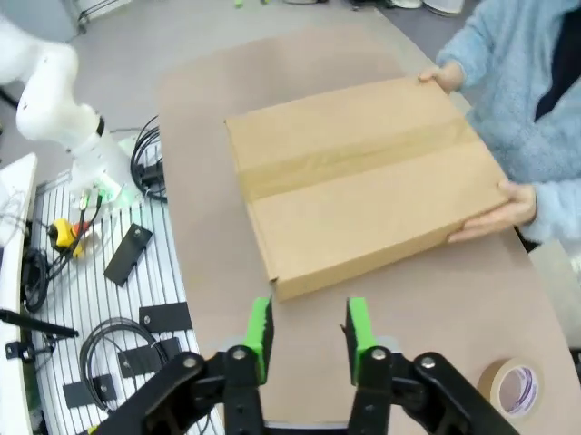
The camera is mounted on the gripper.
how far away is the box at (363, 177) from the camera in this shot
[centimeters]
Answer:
The z-distance from the camera to the box at (363, 177) is 39 cm.
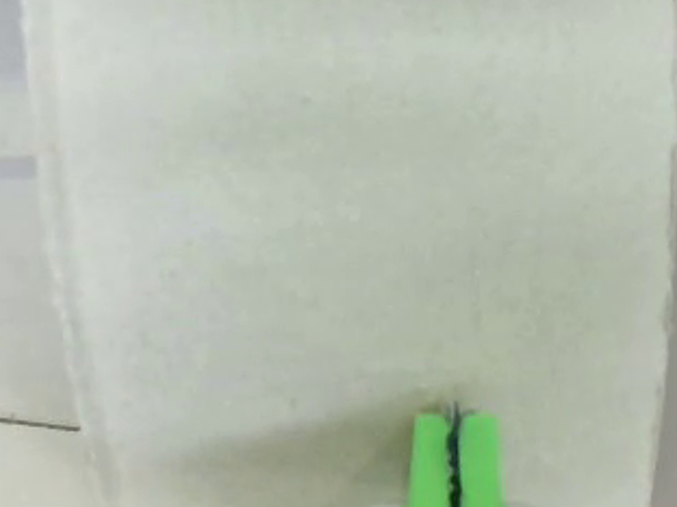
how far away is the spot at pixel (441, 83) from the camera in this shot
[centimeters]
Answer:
The z-distance from the camera to the spot at pixel (441, 83) is 11 cm.
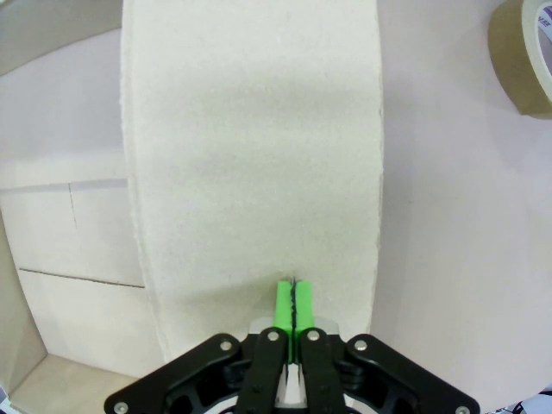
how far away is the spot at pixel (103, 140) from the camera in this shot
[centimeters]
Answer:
The z-distance from the camera to the spot at pixel (103, 140) is 22 cm.
